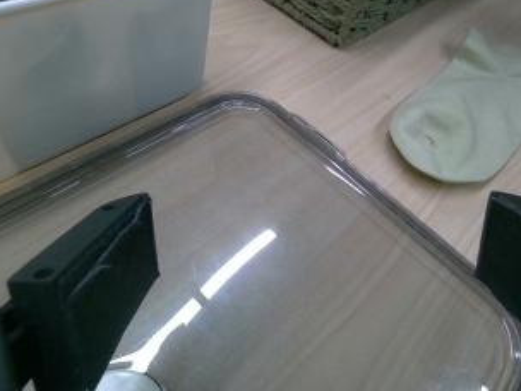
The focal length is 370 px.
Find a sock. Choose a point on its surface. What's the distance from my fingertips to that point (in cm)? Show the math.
Where the fingertips would meet: at (313, 209), depth: about 11.4 cm
Sock: at (463, 120), depth: about 24.2 cm
Forward = object depth - fingertip depth = 24.2 - 11.4 = 12.8 cm
Right of the fingertips: about 10.9 cm
Down from the fingertips: about -5.0 cm
Total distance = sqrt(forward^2 + right^2 + down^2) = sqrt(12.8^2 + 10.9^2 + (-5.0)^2) = 17.5 cm
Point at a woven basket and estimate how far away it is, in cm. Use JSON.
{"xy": [343, 9], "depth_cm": 24.9}
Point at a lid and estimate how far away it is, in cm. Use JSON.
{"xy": [314, 295], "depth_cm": 15.7}
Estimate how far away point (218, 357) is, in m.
0.137
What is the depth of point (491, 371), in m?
0.150
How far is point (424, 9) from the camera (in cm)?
33.1
